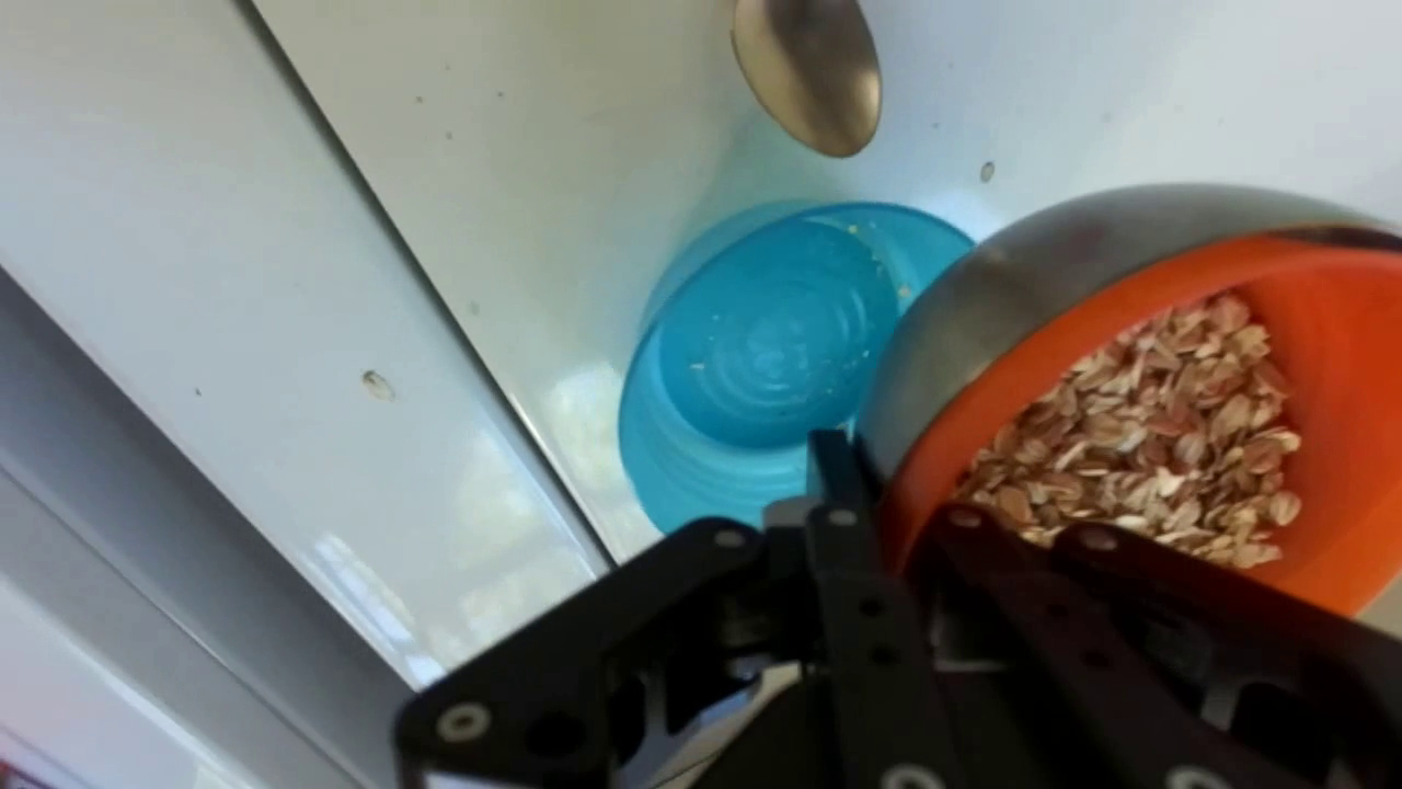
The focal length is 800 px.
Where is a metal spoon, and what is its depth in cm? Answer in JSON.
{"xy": [805, 50], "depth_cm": 20.7}
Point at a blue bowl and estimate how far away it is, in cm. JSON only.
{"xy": [776, 308], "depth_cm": 25.5}
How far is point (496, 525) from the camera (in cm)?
27.3
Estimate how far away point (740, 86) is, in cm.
22.2
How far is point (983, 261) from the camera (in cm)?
14.5
